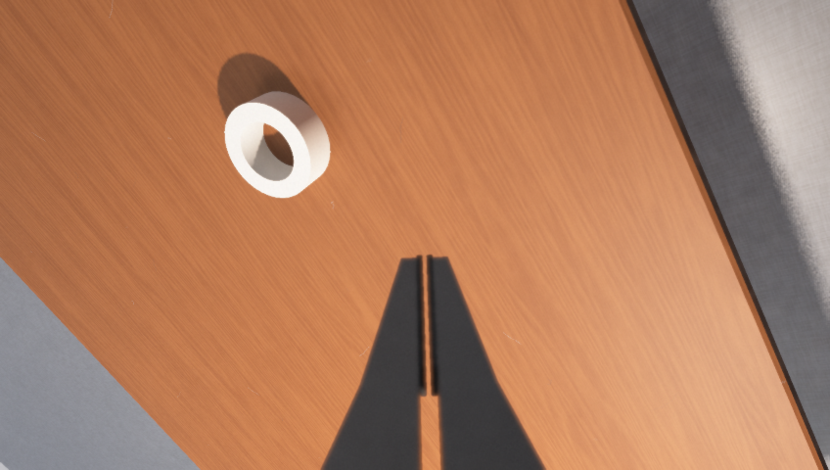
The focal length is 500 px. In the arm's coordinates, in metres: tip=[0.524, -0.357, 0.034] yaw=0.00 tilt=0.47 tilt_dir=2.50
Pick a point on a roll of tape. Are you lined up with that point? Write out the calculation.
Roll of tape: pixel (259, 156)
Spot straight below the gripper: (520, 120)
Gap right in the image ≈ -0.137 m
Gap up in the image ≈ -0.030 m
Image right, in the arm's axes = (cos(yaw), sin(yaw)) = (cos(0.00), sin(0.00)) = (1.000, 0.000)
Image up, in the arm's axes = (-sin(yaw), cos(yaw)) = (0.000, 1.000)
Move = gap right × image right + gap up × image up = -0.137 × (1.000, 0.000) + (-0.030) × (0.000, 1.000) = (-0.137, -0.030) m
Target = tip + move = (0.524, -0.357) + (-0.137, -0.030) = (0.387, -0.387) m
Length of the move = √((-0.137)² + (-0.030)²) = 0.140 m
Lined up (within 0.02 m)? 0.140 ≥ 0.02, so no
